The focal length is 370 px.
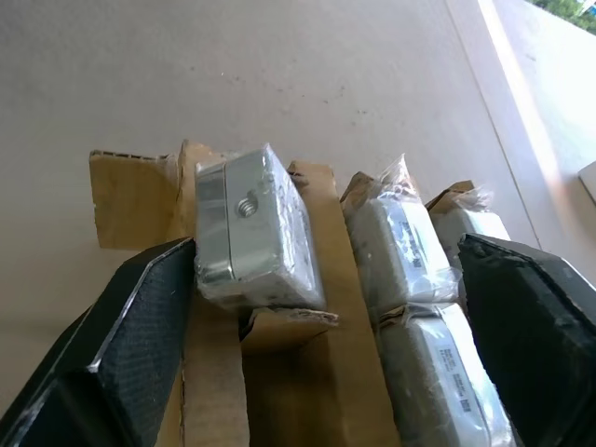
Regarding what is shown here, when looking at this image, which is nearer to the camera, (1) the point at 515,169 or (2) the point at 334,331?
(2) the point at 334,331

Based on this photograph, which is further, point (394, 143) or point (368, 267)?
point (394, 143)

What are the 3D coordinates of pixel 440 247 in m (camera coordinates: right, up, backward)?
(0.053, -0.009, -0.132)

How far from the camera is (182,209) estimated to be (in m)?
0.114

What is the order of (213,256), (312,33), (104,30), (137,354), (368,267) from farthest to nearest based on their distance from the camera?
1. (312,33)
2. (104,30)
3. (368,267)
4. (213,256)
5. (137,354)

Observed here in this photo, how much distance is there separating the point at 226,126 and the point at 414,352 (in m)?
0.139

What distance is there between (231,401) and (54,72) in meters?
0.169

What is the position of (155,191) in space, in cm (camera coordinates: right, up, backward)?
(-4.4, 1.0, -11.6)

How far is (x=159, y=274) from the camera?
7.5 cm

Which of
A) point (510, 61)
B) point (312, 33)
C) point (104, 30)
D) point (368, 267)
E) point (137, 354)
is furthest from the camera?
point (510, 61)

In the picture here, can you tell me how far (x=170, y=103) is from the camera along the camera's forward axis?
184 mm

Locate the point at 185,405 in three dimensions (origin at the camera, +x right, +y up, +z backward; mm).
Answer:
(-26, -44, -87)

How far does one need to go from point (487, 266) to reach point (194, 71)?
18.2 centimetres

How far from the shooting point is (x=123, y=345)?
0.197 feet

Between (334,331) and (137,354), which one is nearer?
(137,354)

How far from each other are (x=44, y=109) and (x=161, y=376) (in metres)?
0.142

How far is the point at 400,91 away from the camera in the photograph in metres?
0.264

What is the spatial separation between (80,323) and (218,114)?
0.493 ft

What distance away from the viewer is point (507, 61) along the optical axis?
366 mm

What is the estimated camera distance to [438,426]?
9.7cm

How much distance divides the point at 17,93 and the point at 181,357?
0.144m

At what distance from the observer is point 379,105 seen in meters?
0.246

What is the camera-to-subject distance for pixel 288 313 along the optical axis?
0.098 m
